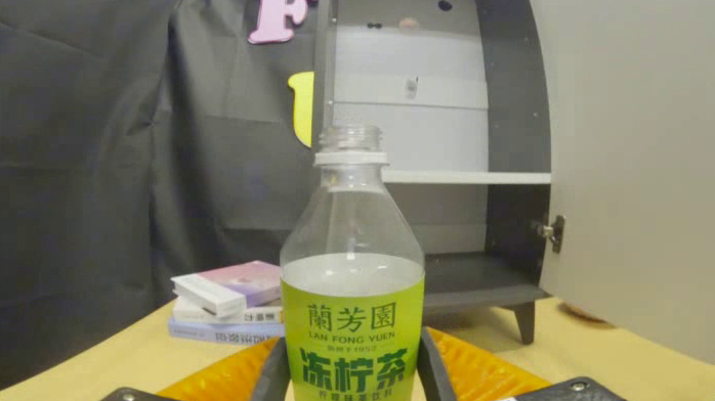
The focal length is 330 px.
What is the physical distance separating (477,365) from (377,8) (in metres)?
0.839

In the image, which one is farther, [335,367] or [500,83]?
[500,83]

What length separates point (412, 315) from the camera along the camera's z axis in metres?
0.113

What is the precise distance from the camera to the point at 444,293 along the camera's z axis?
0.474 metres

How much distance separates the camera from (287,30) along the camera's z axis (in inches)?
41.71

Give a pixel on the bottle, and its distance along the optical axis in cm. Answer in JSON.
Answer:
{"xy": [351, 305], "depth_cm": 10.2}

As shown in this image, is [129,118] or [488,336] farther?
[129,118]

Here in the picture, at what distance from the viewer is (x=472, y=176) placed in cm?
41.3

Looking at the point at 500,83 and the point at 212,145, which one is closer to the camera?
the point at 500,83

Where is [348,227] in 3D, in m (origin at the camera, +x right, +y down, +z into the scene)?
(-0.003, 0.011, 0.115)

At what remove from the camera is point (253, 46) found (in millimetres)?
1036

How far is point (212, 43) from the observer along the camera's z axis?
1021mm

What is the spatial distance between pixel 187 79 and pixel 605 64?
1.211m

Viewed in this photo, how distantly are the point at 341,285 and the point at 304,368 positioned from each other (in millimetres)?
45

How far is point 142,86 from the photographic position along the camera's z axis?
898 millimetres

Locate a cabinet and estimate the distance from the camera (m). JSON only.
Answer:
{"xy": [438, 98], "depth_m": 0.700}

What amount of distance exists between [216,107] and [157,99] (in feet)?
0.817

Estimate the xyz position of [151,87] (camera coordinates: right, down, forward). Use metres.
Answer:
(-0.742, -0.439, 0.933)

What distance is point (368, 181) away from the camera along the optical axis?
123 millimetres
